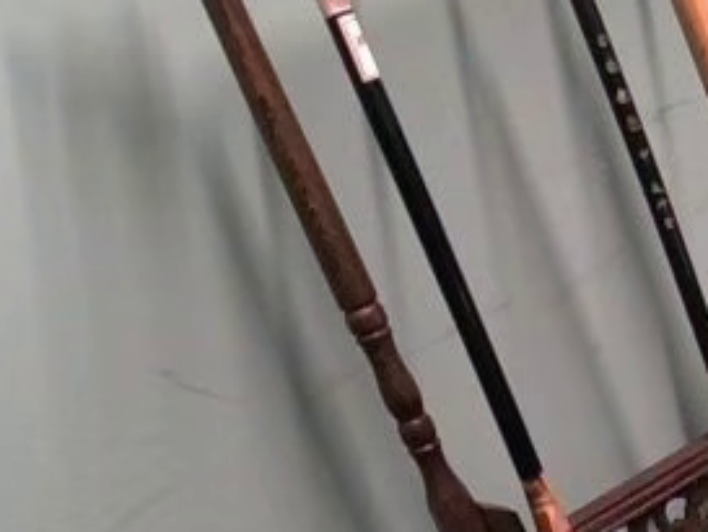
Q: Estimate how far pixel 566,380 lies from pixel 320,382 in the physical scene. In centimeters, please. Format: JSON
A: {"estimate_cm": 9.8}
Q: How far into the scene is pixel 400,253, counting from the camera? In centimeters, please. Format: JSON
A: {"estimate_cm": 37.9}
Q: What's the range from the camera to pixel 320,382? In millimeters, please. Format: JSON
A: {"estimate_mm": 383}
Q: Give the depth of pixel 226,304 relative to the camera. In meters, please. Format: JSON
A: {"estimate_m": 0.373}
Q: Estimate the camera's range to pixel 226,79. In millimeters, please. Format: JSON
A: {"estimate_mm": 366}
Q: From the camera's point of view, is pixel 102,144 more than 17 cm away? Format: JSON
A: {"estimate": true}
